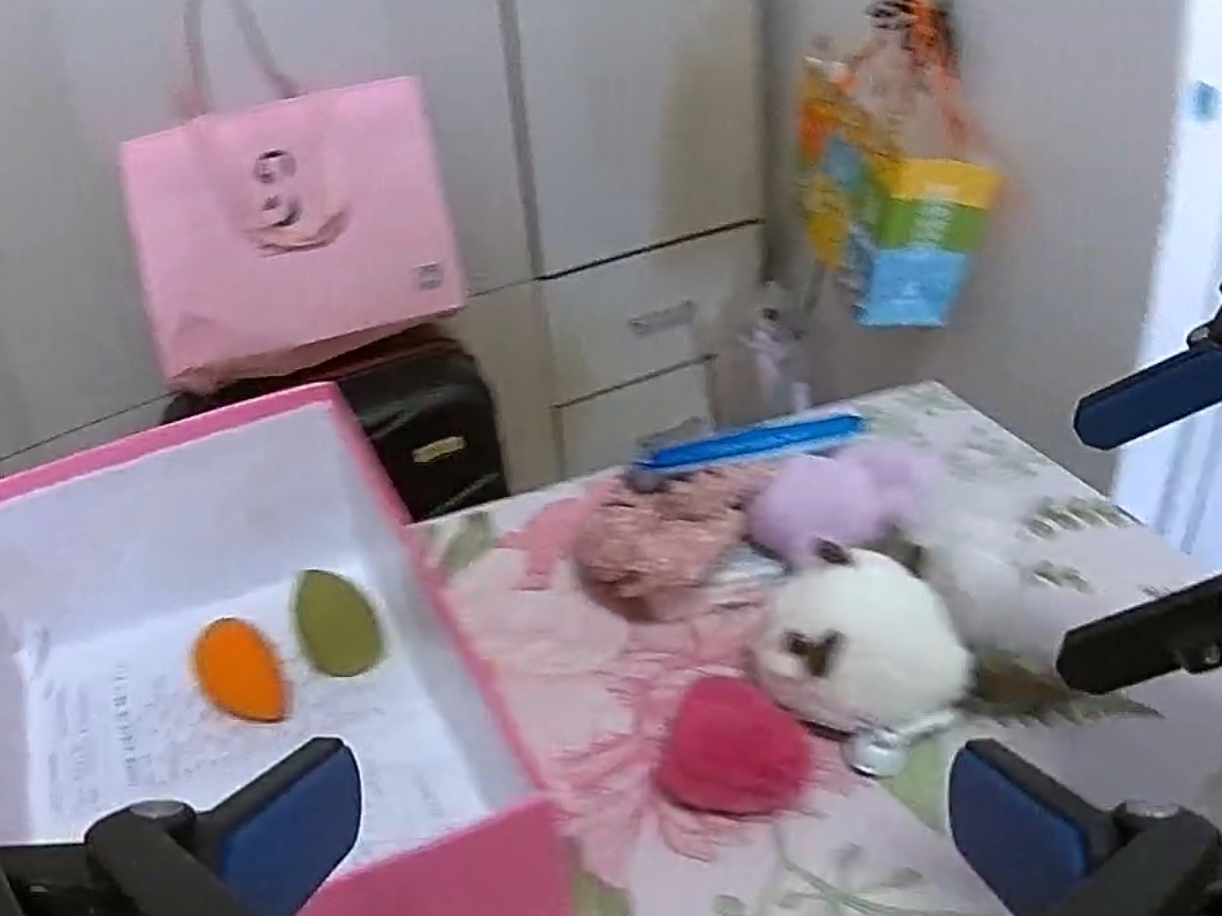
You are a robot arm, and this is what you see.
After turning the printed photo 360 degrees, which side of the white plush at (869, 637) is the orange sponge at (241, 670) on, right or left?
Answer: left
Asked which side of the green sponge at (339, 623) the blue flat strip is on, which answer would be the truth, right or left?
Answer: right
If the items were numbered upward starting from the bottom of the picture, which of the white plush at (869, 637) or the blue flat strip gets the larger number?
Answer: the blue flat strip
If you tore the picture into two strips with a vertical tear separating the purple plush at (835, 502) from the green sponge at (339, 623), which strip would the purple plush at (835, 502) be on, the right or left strip?
Answer: right
Drag the orange sponge at (241, 670) horizontally toward the nearest side edge of the frame. Which of its sides is at the back, right or left?
Answer: right
With a dark bar growing down from the image's top, would the orange sponge at (241, 670) stay uncovered longer than the purple plush at (835, 502)?
Answer: yes
